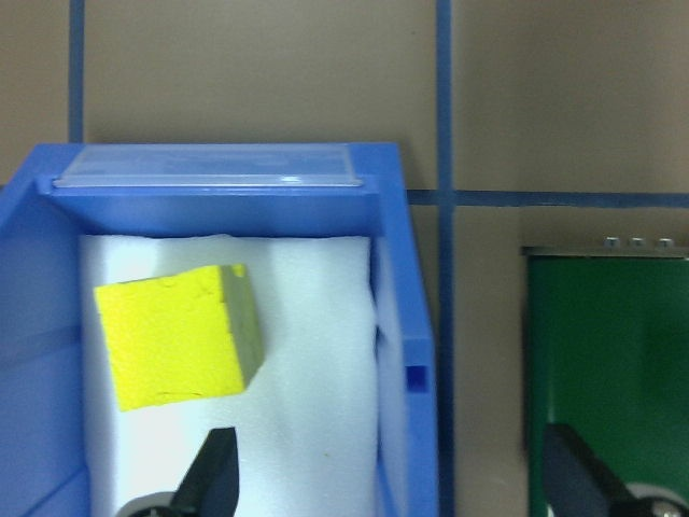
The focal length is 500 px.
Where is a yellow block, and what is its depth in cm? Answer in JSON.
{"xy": [183, 336], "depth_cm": 23.1}
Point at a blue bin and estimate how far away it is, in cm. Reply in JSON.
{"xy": [70, 191], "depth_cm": 25.4}
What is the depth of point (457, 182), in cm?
32.8
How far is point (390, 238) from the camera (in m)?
0.231
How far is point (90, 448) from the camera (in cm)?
27.9
